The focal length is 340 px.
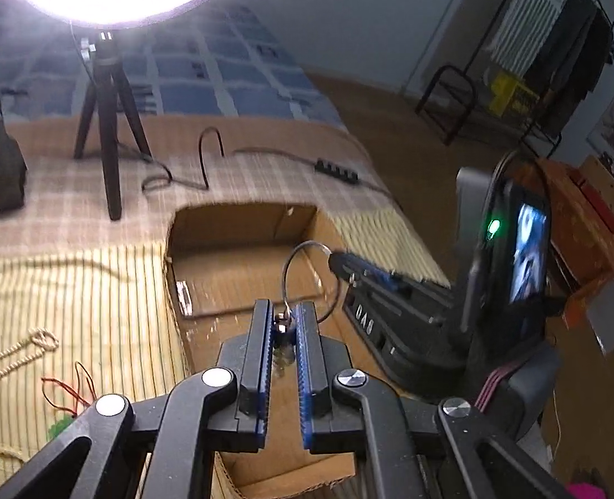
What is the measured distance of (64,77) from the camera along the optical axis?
1.580 ft

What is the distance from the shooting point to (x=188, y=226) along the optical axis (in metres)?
0.322

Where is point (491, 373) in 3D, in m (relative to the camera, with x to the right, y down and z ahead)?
(0.077, 0.052, 0.121)

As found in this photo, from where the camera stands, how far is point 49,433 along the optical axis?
0.185 meters

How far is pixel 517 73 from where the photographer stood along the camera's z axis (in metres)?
1.595

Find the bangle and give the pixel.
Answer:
(300, 261)

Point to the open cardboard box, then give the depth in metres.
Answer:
(226,228), 0.347 metres

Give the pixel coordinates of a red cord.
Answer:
(66, 392)

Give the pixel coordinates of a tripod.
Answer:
(110, 140)

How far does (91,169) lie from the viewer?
36.8 centimetres

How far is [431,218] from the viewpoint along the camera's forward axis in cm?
118.8

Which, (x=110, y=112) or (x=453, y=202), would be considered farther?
(x=453, y=202)

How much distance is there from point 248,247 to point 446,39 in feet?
6.951

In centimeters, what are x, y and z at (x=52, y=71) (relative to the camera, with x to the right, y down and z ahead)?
(-51.6, -35.6, 48.1)

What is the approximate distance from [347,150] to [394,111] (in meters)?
1.343

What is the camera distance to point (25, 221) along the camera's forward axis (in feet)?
0.941

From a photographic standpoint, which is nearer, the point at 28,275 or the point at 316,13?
the point at 28,275

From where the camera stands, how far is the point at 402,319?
0.166 meters

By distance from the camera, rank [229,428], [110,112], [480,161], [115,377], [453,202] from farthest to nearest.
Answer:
[480,161] > [453,202] > [110,112] > [115,377] > [229,428]

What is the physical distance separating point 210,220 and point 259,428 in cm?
28.1

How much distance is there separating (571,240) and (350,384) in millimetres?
1622
